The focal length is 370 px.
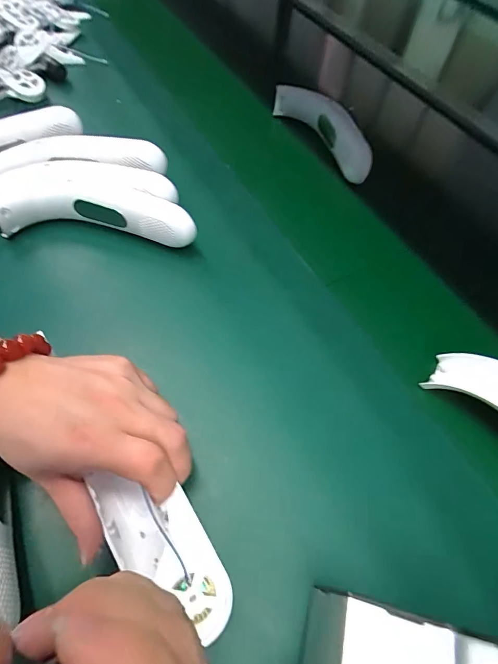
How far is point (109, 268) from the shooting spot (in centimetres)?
40.2

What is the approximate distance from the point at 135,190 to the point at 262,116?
31.8 centimetres

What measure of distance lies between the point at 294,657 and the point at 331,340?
247 millimetres

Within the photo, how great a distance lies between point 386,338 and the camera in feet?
1.260

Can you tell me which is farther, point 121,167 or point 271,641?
point 121,167

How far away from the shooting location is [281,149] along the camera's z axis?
619 millimetres

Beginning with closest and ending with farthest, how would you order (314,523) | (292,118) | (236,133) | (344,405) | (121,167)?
(314,523), (344,405), (121,167), (292,118), (236,133)

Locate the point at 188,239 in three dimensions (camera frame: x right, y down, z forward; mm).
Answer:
(-63, -97, 391)

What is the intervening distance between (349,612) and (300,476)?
136 mm

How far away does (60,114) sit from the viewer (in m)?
0.427

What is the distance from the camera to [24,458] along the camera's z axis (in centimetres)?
22.0

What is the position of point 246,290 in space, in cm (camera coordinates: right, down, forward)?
(-0.3, -4.3, 38.7)

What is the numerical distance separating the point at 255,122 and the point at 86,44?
0.294 meters

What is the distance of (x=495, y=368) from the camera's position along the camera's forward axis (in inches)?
12.84

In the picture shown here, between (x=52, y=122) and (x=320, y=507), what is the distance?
48.7cm

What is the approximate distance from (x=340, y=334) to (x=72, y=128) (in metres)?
0.383

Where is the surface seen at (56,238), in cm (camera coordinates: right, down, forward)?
(-20.4, -9.9, 39.8)

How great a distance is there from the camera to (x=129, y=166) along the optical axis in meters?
0.393

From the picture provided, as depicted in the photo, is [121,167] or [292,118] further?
[292,118]

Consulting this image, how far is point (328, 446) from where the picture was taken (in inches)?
13.18

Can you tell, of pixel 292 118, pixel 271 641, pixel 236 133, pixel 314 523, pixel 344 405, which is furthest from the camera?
pixel 236 133

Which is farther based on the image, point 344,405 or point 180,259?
point 180,259

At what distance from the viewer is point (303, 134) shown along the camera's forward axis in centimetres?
57.4
